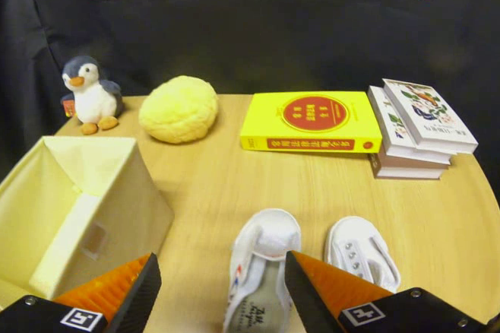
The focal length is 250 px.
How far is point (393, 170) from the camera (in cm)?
37.1
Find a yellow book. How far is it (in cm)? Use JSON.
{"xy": [309, 122], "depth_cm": 43.9}
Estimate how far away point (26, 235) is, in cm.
29.3
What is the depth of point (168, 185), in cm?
43.6
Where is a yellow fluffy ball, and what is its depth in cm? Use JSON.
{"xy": [179, 109], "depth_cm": 45.3}
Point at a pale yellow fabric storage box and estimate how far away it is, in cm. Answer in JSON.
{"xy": [67, 219], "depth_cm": 38.4}
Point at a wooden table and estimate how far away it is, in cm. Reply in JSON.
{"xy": [211, 192], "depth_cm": 41.1}
